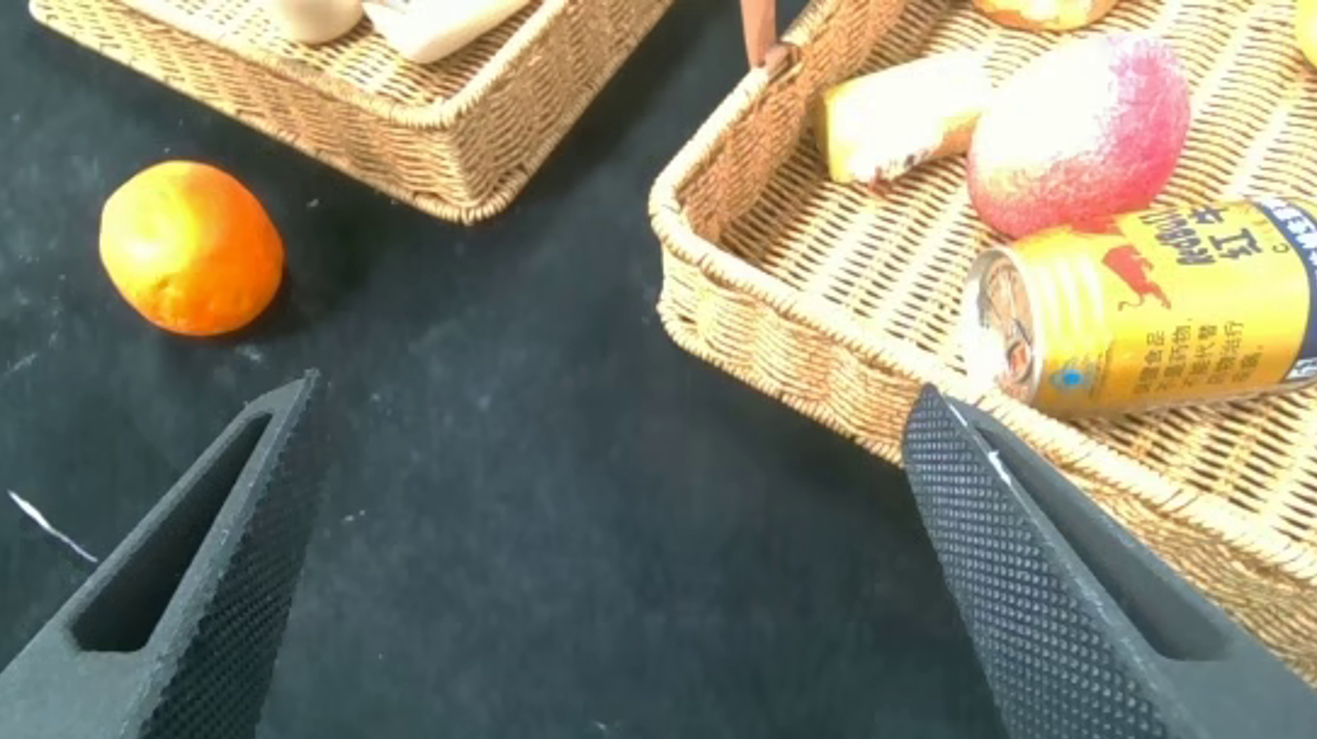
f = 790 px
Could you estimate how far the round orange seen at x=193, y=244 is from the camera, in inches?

Close to 12.8 inches.

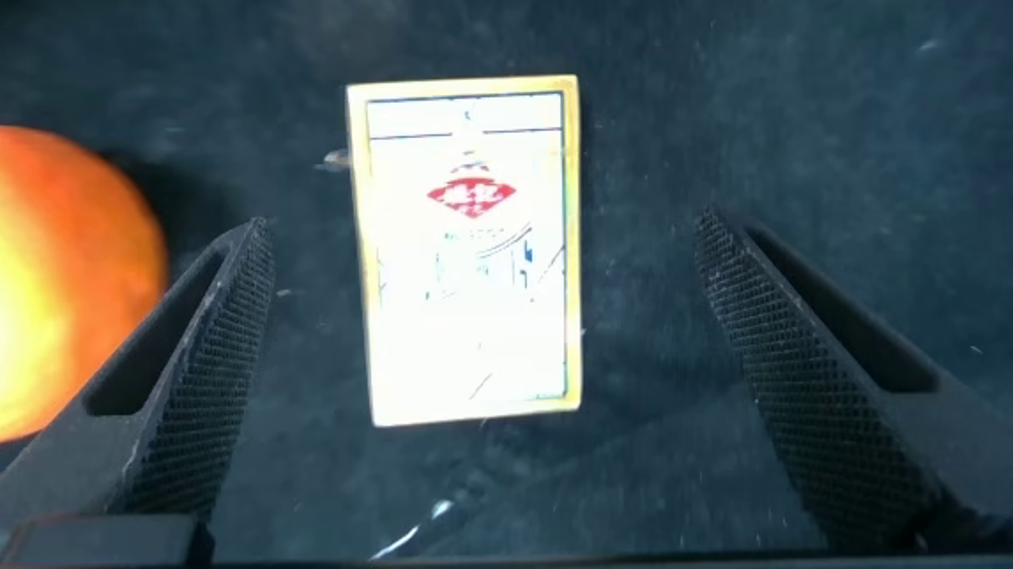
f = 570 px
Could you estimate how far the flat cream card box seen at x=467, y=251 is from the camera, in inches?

Close to 6.3 inches.

